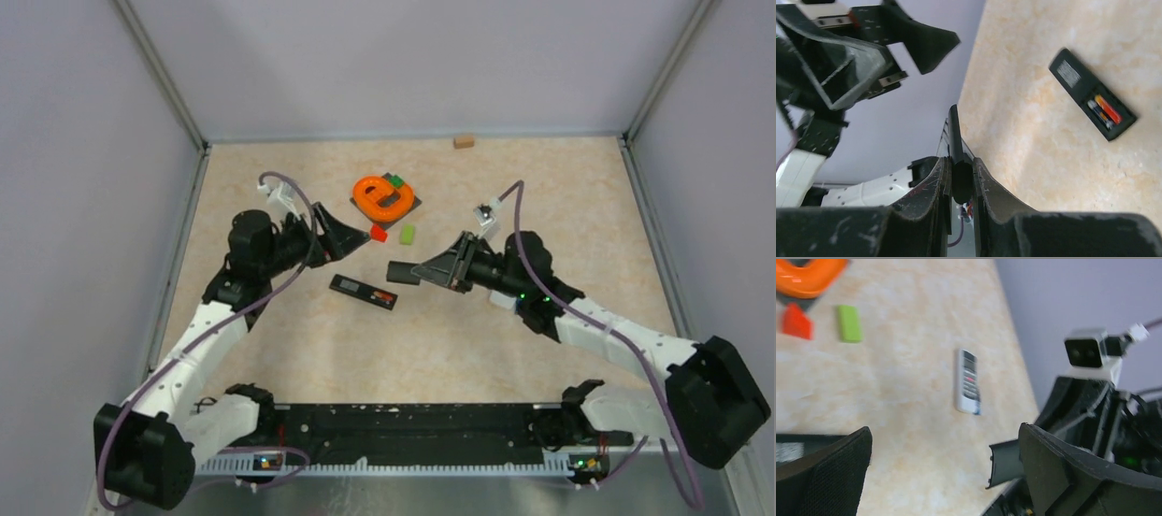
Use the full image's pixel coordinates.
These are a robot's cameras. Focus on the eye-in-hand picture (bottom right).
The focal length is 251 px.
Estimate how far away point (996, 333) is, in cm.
68.9
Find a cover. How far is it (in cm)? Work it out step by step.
Pixel: (1003, 462)
Edge pixels: (999, 443), (1005, 482)
Size in the image = sqrt((1005 - 999)^2 + (482 - 443)^2) = 39 px
Actual size ≈ 3.4 cm
Distance = focal length * actual size / size in the image = 251 * 3.4 / 39 = 21.9 cm
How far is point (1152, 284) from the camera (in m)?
0.602
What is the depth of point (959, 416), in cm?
50.3
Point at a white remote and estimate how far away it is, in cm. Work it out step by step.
Pixel: (967, 381)
Edge pixels: (967, 351), (967, 413)
Size in the image = 413 - 351 = 62 px
Actual size ≈ 13.5 cm
Distance = focal length * actual size / size in the image = 251 * 13.5 / 62 = 54.7 cm
